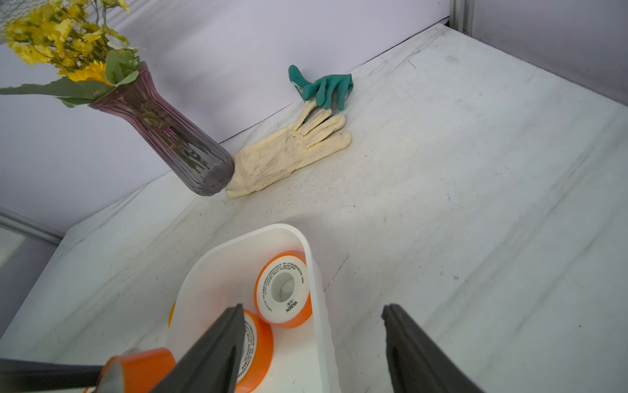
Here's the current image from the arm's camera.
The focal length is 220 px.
<question>If a flash went off at the camera, which object would its light reach first, the orange spool at (258, 333) or the teal glove at (325, 85)? Format: JSON</question>
<answer>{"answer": "the orange spool"}</answer>
<question>Moving straight from the camera at a steady speed, which of the teal glove at (325, 85) or the orange-white spool at (282, 285) would be reached sooner? Format: JSON</question>
<answer>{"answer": "the orange-white spool"}</answer>
<question>If the cream glove at (267, 161) and the orange spool at (258, 333) were towed in a line straight toward the camera, would the cream glove at (267, 161) be in front? Format: JSON</question>
<answer>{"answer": "no"}</answer>
<question>If objects were handed over in order from the top of the image to the bottom, which of the orange spool at (258, 333) or the cream glove at (267, 161) would be handed over first? Format: JSON</question>
<answer>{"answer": "the cream glove"}</answer>
